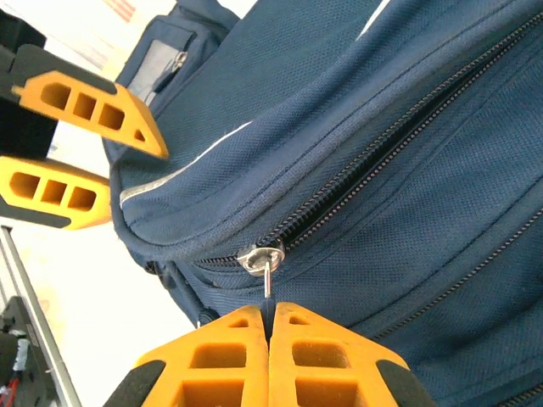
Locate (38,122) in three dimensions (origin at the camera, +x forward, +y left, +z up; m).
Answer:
(0.181, 0.126, 0.043)

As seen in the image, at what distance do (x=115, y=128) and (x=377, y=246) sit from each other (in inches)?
5.15

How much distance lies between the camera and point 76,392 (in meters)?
0.343

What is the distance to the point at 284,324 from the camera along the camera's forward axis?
0.078 m

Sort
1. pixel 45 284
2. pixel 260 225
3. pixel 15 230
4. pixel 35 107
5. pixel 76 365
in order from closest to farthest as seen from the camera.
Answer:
1. pixel 260 225
2. pixel 35 107
3. pixel 76 365
4. pixel 45 284
5. pixel 15 230

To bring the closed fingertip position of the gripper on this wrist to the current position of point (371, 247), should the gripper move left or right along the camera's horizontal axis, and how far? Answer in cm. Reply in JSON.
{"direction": "right", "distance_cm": 3.4}

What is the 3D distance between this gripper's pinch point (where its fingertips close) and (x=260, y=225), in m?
0.029

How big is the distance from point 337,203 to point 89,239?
408mm

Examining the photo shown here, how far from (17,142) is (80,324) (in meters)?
0.282

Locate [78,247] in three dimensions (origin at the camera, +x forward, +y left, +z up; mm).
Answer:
(438, 252, -60)

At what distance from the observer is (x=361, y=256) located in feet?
0.380

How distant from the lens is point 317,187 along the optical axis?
0.105 m

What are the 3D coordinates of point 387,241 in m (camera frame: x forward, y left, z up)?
(0.113, -0.040, -0.013)

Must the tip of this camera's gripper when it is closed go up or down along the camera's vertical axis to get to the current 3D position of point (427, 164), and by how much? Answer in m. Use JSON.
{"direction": "up", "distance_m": 0.047}

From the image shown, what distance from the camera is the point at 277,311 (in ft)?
0.279

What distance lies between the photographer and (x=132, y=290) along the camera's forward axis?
344 millimetres

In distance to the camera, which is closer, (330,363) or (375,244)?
(330,363)

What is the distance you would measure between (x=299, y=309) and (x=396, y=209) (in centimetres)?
5.1

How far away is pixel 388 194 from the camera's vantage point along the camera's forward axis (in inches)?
4.51

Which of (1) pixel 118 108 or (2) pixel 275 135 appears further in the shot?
(1) pixel 118 108

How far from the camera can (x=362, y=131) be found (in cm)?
10.2

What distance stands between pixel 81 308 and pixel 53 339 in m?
0.063

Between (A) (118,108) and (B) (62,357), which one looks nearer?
(A) (118,108)

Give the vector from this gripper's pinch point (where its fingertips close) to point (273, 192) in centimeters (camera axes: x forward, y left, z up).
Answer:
(0.9, -0.1, 3.7)

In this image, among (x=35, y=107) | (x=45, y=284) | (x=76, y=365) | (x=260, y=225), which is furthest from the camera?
(x=45, y=284)

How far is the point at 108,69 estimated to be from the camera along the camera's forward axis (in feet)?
1.913

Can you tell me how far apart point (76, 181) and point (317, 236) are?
11.4 centimetres
